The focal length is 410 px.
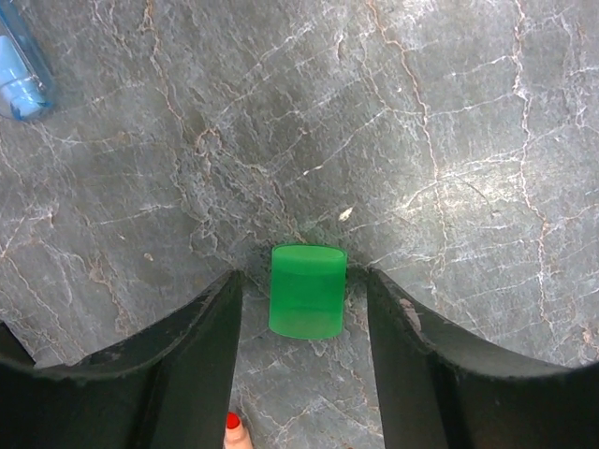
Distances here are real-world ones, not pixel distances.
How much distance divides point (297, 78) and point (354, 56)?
0.019m

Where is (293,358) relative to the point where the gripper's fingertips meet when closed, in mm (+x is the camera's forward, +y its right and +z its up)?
(15, -4, -36)

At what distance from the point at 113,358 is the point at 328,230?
0.089 m

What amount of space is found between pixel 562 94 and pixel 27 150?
179 mm

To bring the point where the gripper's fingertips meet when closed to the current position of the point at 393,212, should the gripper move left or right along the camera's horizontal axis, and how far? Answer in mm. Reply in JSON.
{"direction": "right", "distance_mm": 32}

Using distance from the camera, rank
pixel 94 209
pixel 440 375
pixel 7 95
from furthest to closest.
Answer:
pixel 94 209, pixel 7 95, pixel 440 375

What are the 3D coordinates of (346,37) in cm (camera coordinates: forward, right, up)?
(12.4, 1.5, 5.8)

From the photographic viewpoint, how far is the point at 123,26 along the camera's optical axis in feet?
0.414

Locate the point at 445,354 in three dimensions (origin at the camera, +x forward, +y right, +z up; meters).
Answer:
(0.070, 0.026, -0.023)

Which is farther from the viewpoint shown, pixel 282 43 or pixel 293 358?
pixel 293 358

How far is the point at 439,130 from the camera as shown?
0.435 feet

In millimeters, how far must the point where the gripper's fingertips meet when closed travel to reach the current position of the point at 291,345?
33

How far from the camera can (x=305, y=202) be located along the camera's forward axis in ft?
0.467

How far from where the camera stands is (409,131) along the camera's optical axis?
133 mm

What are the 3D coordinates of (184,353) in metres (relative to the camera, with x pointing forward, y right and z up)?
(0.077, -0.022, -0.025)

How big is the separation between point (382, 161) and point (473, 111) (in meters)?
0.033

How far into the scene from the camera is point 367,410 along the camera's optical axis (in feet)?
0.564

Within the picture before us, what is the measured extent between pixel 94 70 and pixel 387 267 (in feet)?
0.394

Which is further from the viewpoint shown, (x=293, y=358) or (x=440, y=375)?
(x=293, y=358)

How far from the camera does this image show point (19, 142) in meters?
0.140

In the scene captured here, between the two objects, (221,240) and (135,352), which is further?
(221,240)

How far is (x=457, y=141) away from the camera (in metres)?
0.133

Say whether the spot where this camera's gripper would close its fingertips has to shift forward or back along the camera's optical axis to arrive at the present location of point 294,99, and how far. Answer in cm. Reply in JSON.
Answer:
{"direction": "back", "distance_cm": 1.8}

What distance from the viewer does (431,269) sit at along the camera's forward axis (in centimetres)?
14.9

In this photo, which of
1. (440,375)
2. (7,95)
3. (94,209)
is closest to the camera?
(440,375)

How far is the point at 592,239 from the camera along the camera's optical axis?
14.3cm
